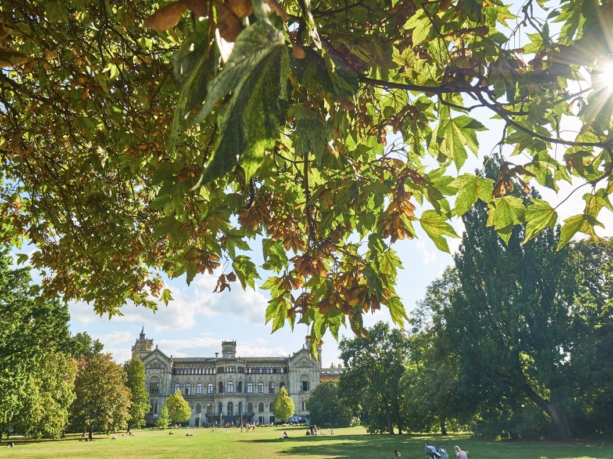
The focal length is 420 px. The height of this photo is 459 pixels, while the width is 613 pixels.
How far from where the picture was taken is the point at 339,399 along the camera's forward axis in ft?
178

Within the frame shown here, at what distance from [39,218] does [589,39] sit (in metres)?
6.97

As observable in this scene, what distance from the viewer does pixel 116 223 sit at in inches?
237

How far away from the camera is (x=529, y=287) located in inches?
1146

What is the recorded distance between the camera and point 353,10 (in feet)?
8.73

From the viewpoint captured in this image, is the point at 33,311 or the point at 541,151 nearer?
the point at 541,151

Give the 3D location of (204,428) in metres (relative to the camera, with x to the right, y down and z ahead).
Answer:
(-18.80, 36.59, 73.39)

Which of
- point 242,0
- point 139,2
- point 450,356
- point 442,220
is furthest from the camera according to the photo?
point 450,356

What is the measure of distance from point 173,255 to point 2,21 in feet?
9.18

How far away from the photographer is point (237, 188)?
3.57 meters

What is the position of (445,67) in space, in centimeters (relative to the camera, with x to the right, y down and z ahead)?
(87, -102, 273)

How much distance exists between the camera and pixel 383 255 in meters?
3.11

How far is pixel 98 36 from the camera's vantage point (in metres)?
3.29

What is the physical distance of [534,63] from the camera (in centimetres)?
269

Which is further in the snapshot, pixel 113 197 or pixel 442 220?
pixel 113 197

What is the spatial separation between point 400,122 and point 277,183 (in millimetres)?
970

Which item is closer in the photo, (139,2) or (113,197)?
(139,2)

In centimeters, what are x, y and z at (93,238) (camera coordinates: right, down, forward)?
(-320, 14, 603)

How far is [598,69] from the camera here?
2.42m

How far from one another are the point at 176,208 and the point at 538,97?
8.08 ft

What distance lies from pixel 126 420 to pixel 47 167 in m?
45.4

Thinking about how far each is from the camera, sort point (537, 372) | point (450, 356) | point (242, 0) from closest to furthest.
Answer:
point (242, 0), point (537, 372), point (450, 356)

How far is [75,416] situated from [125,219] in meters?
43.7
